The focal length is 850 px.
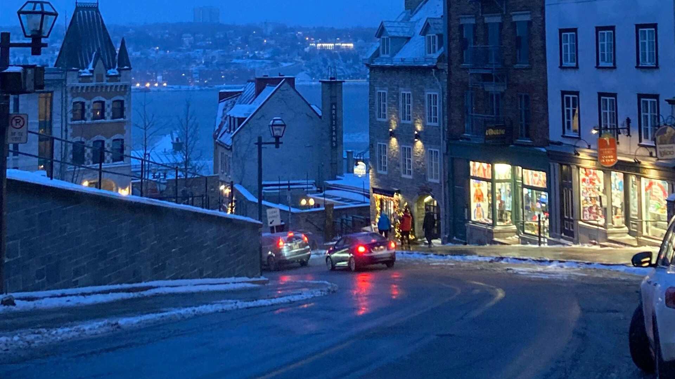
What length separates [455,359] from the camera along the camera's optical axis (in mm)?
9930

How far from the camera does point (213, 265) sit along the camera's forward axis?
1986cm

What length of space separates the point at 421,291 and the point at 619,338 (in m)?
7.45

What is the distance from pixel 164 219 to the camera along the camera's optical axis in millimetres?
17125

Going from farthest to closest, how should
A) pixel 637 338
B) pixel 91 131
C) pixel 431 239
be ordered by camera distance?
pixel 91 131 → pixel 431 239 → pixel 637 338

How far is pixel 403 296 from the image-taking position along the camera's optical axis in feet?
56.7

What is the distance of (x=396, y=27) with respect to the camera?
4644 centimetres

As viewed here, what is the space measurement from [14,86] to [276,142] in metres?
15.9

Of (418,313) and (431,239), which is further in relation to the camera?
(431,239)

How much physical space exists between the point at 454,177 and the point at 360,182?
22.5 metres

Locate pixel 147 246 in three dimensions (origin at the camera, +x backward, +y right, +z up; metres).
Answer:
(-16.59, -3.71, -1.11)

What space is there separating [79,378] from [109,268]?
6.83 m

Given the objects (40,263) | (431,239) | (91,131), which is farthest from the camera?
(91,131)

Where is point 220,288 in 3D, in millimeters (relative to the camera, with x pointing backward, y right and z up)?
(-17859, -2457, -2082)

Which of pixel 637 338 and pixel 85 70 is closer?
pixel 637 338

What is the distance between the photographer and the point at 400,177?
149ft

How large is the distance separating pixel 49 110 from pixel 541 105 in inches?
1139

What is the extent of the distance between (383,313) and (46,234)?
567cm

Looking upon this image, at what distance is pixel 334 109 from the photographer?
66875mm

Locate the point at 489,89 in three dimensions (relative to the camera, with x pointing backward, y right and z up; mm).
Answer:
(-37844, 6791, 4475)

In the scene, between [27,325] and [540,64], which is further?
[540,64]

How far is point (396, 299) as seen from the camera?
657 inches

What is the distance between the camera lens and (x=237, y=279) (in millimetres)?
20391
